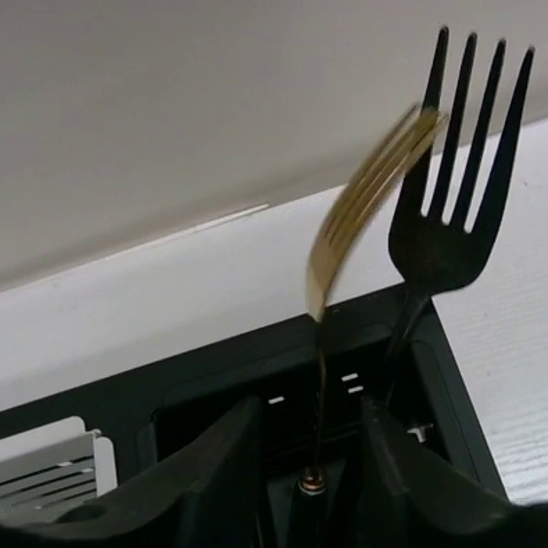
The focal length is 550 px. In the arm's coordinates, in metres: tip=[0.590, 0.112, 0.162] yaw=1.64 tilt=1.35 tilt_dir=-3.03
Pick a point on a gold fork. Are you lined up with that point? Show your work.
Gold fork: pixel (361, 194)
Where the gripper would land if it went straight down: (372, 495)
Gap right in the picture ≈ 0.021 m
Gap up in the picture ≈ 0.035 m
Picture right, in the arm's axes = (cos(yaw), sin(yaw)) = (cos(1.64), sin(1.64)) = (-0.069, 0.998)
Picture up, in the arm's axes = (-sin(yaw), cos(yaw)) = (-0.998, -0.069)
Move = gap right · picture right + gap up · picture up = 0.021 · (-0.069, 0.998) + 0.035 · (-0.998, -0.069) = (-0.036, 0.019) m
New position = tip + move = (0.590, 0.112) + (-0.036, 0.019) = (0.554, 0.131) m
Distance to move = √((-0.036)² + 0.019²) = 0.041 m
Lined up (within 0.02 m)? 0.041 ≥ 0.02, so no
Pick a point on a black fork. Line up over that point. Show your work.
Black fork: pixel (440, 254)
Where the gripper would land if it went straight down: (372, 495)
Gap right in the picture ≈ 0.038 m
Gap up in the picture ≈ 0.024 m
Picture right, in the arm's axes = (cos(yaw), sin(yaw)) = (cos(1.64), sin(1.64)) = (-0.069, 0.998)
Picture up, in the arm's axes = (-sin(yaw), cos(yaw)) = (-0.998, -0.069)
Move = gap right · picture right + gap up · picture up = 0.038 · (-0.069, 0.998) + 0.024 · (-0.998, -0.069) = (-0.027, 0.036) m
New position = tip + move = (0.590, 0.112) + (-0.027, 0.036) = (0.563, 0.148) m
Distance to move = √((-0.027)² + 0.036²) = 0.045 m
Lined up before the move (within 0.02 m)? 0.045 ≥ 0.02, so no
